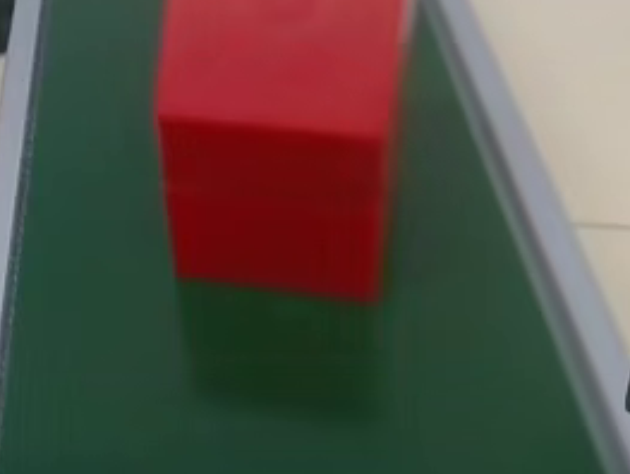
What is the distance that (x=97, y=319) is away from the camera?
0.144m

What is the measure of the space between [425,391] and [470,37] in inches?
3.76

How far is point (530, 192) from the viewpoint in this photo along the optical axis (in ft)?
0.549

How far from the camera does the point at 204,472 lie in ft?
0.403

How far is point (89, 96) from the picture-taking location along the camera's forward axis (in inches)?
7.45

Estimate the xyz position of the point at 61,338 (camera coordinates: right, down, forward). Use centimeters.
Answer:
(-3.9, 1.6, 14.2)

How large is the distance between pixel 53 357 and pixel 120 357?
1.0 centimetres

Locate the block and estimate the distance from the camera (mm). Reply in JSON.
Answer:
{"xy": [283, 49], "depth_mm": 135}

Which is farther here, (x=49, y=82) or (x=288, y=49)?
(x=49, y=82)

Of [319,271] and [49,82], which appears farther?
[49,82]

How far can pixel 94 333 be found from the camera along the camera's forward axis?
5.60 inches

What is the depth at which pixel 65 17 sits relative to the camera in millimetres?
213

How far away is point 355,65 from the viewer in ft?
0.436

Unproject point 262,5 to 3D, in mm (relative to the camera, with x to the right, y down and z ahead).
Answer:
(-8, -33, 137)

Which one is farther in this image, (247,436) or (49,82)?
(49,82)

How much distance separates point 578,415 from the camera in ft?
0.433

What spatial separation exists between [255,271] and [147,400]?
0.092ft

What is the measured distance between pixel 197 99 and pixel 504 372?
0.193 ft
